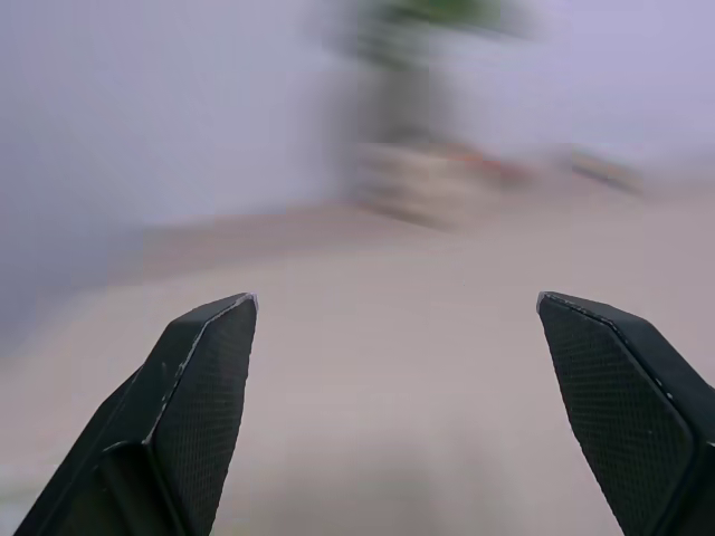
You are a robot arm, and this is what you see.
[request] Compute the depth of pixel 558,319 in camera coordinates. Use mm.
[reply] Roughly 94 mm
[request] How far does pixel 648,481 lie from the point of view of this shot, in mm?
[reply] Roughly 65 mm
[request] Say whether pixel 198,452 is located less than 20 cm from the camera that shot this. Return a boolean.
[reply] True
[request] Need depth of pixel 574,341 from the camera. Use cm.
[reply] Roughly 8.6 cm
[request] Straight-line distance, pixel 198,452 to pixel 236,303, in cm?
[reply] Roughly 3.1 cm
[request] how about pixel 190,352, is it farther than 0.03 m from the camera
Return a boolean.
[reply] True
